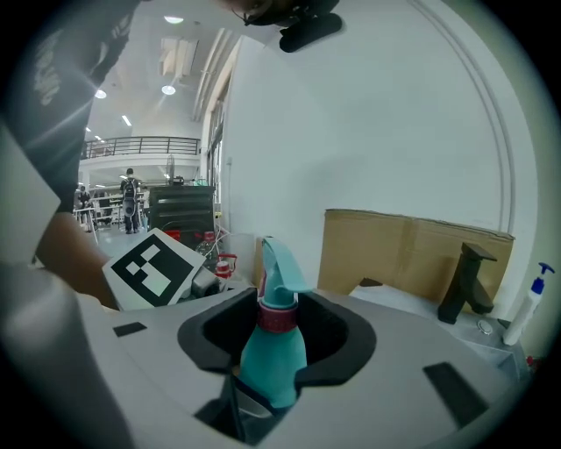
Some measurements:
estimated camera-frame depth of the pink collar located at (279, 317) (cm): 8.7
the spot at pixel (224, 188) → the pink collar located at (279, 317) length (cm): 184.7
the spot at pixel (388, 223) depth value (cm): 32.4
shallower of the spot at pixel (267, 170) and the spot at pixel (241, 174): spot at pixel (267, 170)
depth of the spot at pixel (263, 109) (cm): 84.5
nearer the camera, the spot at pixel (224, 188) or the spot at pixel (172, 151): spot at pixel (224, 188)
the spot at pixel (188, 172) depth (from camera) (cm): 505.9
